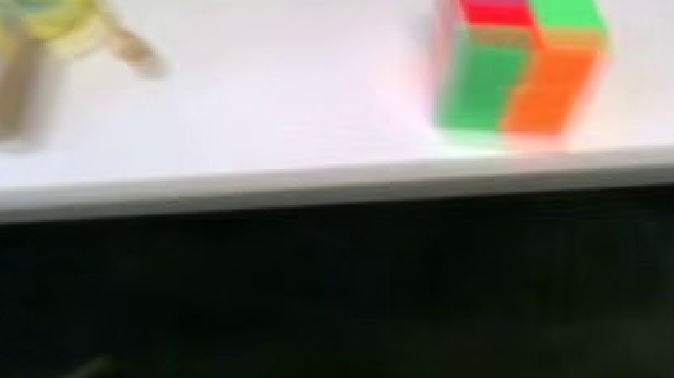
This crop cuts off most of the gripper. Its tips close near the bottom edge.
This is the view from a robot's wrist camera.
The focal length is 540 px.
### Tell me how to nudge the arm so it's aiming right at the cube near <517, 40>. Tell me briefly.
4 centimetres right and 4 centimetres up.

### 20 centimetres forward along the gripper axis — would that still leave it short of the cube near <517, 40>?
No

